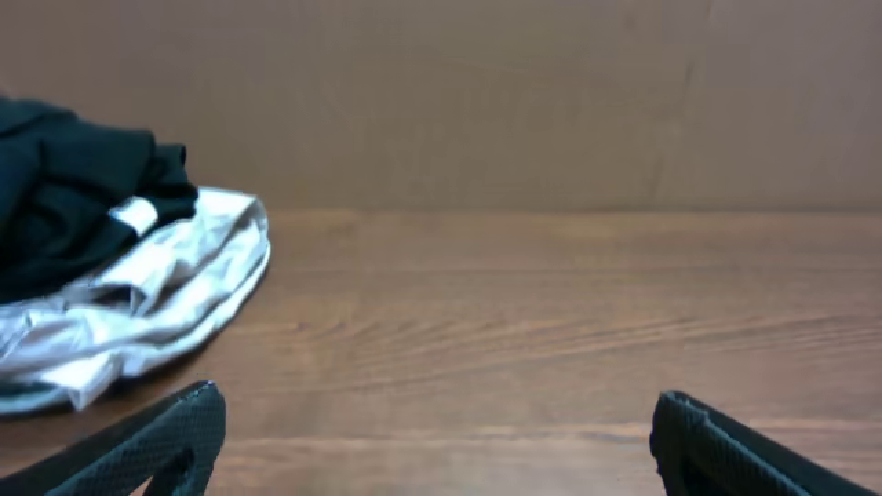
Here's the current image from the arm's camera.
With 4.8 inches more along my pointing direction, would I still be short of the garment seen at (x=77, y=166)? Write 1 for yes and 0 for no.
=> 1
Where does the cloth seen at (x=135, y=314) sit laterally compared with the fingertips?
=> left by 8.4 inches
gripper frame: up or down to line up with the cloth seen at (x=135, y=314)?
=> down
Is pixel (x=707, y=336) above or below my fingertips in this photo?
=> above
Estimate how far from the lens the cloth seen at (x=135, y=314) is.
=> approximately 12.2 inches
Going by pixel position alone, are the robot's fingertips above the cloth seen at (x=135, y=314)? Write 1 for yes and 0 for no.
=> 0
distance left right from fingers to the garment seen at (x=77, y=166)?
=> left by 9.8 inches
